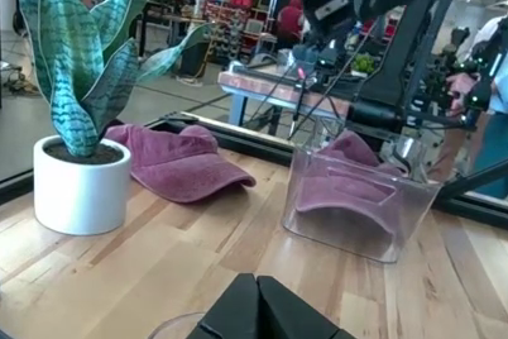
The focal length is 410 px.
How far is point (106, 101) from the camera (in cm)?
38.6
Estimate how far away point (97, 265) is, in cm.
38.4
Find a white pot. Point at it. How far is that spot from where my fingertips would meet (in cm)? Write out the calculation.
Where the fingertips would meet: pixel (263, 298), depth ≈ 11.0 cm
White pot: pixel (80, 190), depth ≈ 39.6 cm
Forward = object depth − fingertip depth = 39.6 − 11.0 = 28.6 cm
Right of the fingertips ≈ -15.1 cm
Down from the fingertips ≈ -5.4 cm
Total distance = √(forward² + right² + down²) = √(28.6² + (-15.1)² + (-5.4)²) = 32.8 cm
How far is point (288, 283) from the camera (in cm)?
41.6
